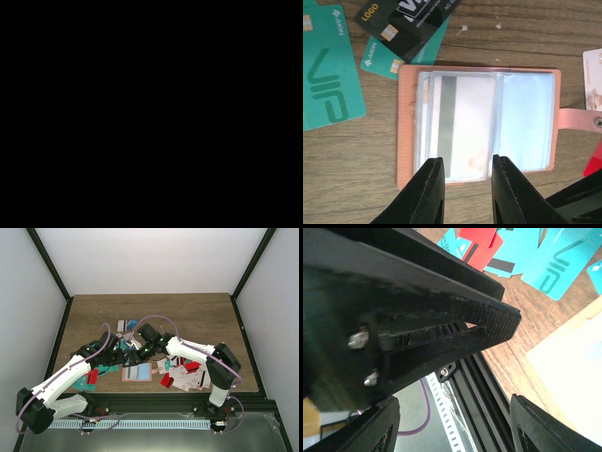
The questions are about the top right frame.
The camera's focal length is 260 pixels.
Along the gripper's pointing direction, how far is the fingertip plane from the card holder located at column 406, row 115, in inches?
4.2 inches
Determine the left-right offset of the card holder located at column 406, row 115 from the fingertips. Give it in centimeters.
5.0 centimeters left
